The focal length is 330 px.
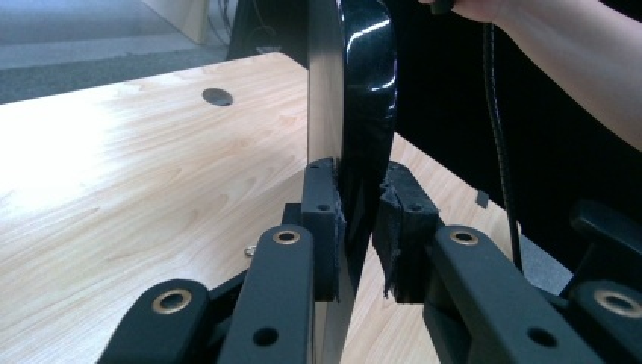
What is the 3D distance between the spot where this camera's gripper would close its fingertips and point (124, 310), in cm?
26.3

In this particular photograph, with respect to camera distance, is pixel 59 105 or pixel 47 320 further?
pixel 59 105

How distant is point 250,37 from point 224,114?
3.972 ft

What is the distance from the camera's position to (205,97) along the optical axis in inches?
20.36

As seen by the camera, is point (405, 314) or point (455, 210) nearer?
point (405, 314)

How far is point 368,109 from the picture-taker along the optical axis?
84 mm

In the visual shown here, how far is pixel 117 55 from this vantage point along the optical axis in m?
1.576

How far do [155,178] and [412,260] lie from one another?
36.6 centimetres

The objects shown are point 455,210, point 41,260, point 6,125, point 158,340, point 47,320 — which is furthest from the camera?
point 455,210

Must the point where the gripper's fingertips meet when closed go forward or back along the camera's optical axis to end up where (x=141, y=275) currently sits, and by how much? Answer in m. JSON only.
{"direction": "forward", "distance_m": 0.188}

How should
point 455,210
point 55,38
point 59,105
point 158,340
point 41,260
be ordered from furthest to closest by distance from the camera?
point 55,38 → point 455,210 → point 59,105 → point 41,260 → point 158,340

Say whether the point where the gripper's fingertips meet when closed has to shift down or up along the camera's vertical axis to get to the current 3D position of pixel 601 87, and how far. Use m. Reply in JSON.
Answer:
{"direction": "up", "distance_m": 0.096}

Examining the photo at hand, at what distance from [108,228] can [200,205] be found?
92mm

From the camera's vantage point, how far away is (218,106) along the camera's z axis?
513 mm

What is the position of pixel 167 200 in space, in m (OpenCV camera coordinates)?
(-0.170, 0.021, 0.363)

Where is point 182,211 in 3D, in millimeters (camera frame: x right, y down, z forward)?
(-152, 32, 361)

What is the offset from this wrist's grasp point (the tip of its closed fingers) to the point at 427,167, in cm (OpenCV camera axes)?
(18.6, -2.8, 49.1)

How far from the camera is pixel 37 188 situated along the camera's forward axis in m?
0.321

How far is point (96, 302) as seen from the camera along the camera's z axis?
0.272m

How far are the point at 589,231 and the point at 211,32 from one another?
2.024 metres

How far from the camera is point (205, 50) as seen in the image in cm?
188.8

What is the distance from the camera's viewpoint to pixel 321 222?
0.258 feet

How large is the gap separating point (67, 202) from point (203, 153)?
0.515 ft

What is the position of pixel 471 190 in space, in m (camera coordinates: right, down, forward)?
(0.276, 0.015, 0.601)

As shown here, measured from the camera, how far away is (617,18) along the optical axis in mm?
305

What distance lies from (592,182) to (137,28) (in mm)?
2136

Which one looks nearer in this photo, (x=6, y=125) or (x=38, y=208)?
(x=38, y=208)
